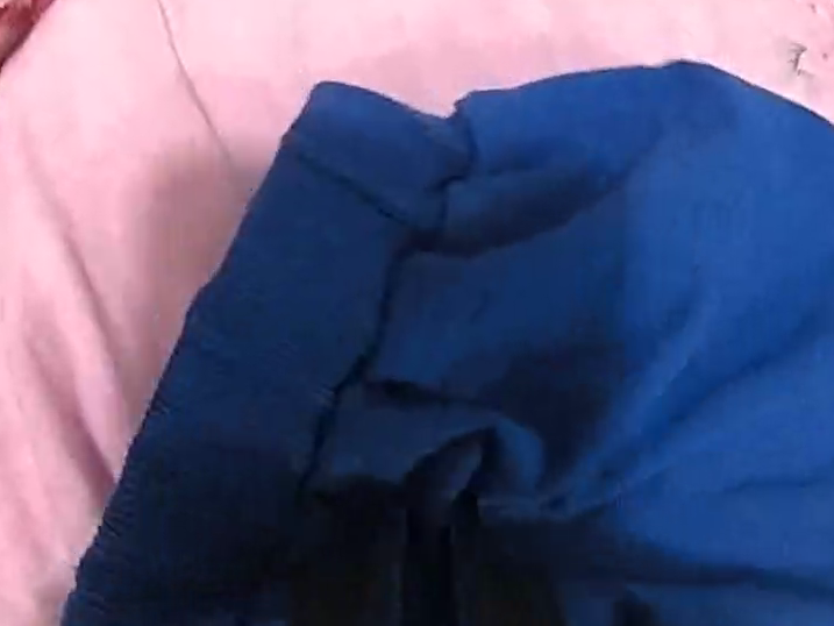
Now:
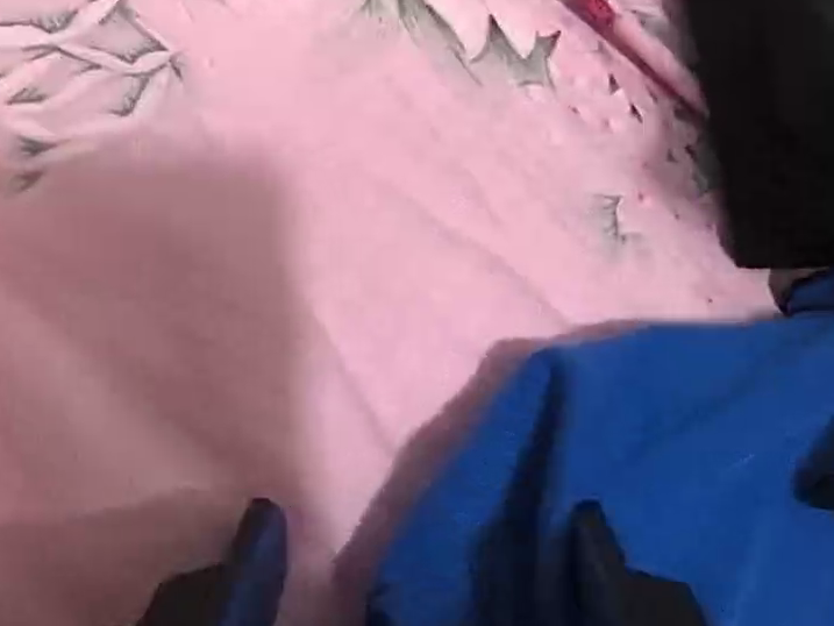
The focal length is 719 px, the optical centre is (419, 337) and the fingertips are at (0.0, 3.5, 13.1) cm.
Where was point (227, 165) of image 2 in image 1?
out of view
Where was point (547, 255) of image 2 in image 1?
[732, 51]
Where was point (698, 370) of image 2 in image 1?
[830, 159]
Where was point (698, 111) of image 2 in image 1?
out of view
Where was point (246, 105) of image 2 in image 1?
out of view
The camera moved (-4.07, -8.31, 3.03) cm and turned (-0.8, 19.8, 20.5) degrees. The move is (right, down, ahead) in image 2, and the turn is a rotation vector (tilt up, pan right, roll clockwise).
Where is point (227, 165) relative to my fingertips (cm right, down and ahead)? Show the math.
In image 1: out of view, so can't triangulate
Depth ~ 14.4 cm
Right of the camera ~ -4.0 cm
Down from the camera ~ -3.6 cm
Offset = (right, down, depth) - fingertips = (-4.0, -3.6, 14.4) - (0.0, 3.5, 13.1) = (-4.0, -7.1, 1.3) cm
Between the fingers? no
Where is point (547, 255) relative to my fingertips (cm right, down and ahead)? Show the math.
In image 1: (732, 51)
Lens distortion: too large to triangulate
Depth ~ 16.8 cm
Right of the camera = (x - centre x) * depth / focal length = (547 - 419) * 16.8 / 719 = 3.0 cm
Down from the camera = (y - centre y) * depth / focal length = (255 - 337) * 16.8 / 719 = -1.9 cm
Offset = (right, down, depth) - fingertips = (3.0, -1.9, 16.8) - (0.0, 3.5, 13.1) = (3.0, -5.4, 3.7) cm
Between the fingers? no
